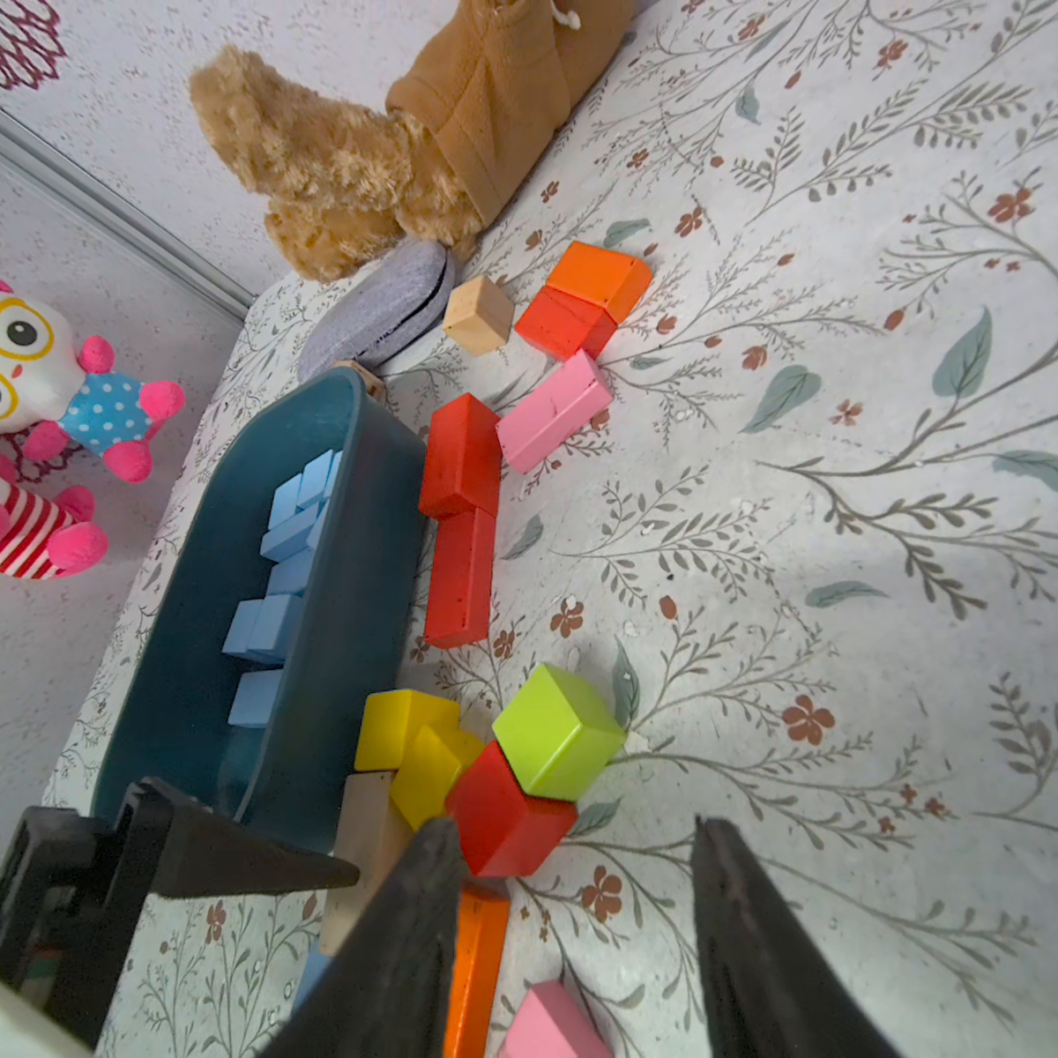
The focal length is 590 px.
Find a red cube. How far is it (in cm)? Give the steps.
Position in the image: (514, 828)
Edge pixels: (455, 785), (546, 857)
Size in pixels = √((546 − 455)² + (857 − 785)²) = 116 px
True size ≈ 4.0 cm
Depth = focal length × true size ÷ size in pixels = 590 × 4.0 ÷ 116 = 20.3 cm
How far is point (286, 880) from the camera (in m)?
0.18
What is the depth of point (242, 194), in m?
0.66
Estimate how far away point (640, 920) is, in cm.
19.0
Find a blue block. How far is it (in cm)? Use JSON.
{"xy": [249, 699], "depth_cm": 33.5}
